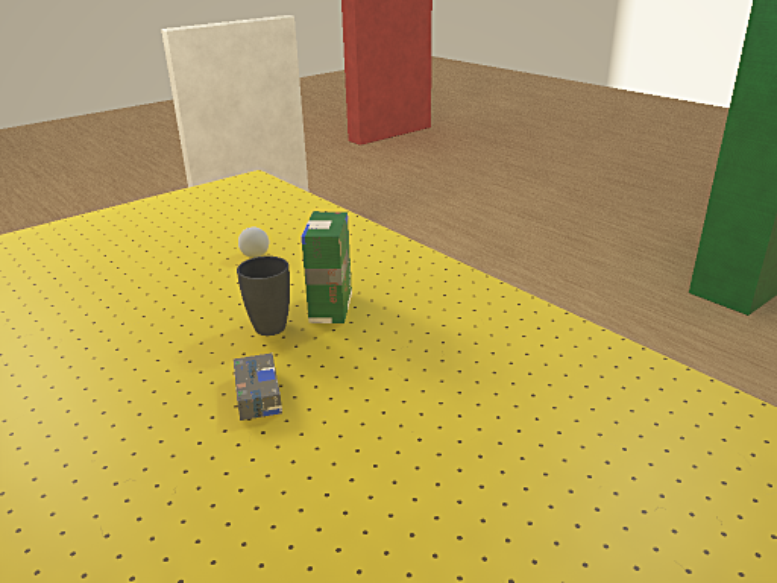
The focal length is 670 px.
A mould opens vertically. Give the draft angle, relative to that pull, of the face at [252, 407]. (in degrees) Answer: 1°
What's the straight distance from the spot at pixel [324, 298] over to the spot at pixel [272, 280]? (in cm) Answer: 7.3cm
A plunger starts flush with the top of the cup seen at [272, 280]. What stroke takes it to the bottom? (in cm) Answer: 7.6cm
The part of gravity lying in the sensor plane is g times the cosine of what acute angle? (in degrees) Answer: 29°
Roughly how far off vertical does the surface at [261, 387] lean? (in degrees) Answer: 90°
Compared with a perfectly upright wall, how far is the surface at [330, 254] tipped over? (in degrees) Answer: 0°
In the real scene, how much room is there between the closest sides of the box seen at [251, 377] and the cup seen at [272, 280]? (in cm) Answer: 6.4cm
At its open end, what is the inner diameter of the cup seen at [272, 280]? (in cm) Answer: 5.2cm
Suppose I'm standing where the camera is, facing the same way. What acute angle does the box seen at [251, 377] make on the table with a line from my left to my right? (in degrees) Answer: 76°
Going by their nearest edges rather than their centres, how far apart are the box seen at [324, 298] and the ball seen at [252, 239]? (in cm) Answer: 12.9cm
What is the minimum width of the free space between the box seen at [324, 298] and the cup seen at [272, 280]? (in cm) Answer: 1.6cm
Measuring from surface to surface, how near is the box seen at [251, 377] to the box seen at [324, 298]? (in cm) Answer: 9.9cm
